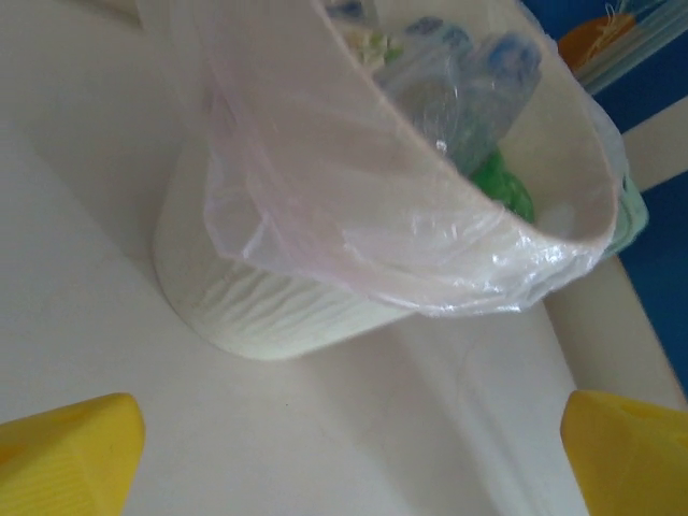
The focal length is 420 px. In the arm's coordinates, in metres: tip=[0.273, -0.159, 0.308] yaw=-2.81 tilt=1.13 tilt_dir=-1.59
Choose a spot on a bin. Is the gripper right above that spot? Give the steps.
Bin: pixel (258, 317)
Where the gripper would land: (109, 492)
Error right in the image: about 0.054 m
Error up in the image: about 0.110 m
Image right, in the arm's axes = (cos(yaw), sin(yaw)) = (cos(-2.81), sin(-2.81)) = (-0.946, -0.326)
Image up, in the arm's axes = (-sin(yaw), cos(yaw)) = (0.326, -0.946)
Move = error right * image right + error up * image up = 0.054 * (-0.946, -0.326) + 0.110 * (0.326, -0.946) = (-0.015, -0.122) m
Target = tip + move = (0.273, -0.159) + (-0.015, -0.122) = (0.258, -0.281) m
Distance to move = sqrt((-0.015)^2 + (-0.122)^2) = 0.123 m
Lined up (within 0.02 m)? 0.123 >= 0.02, so no
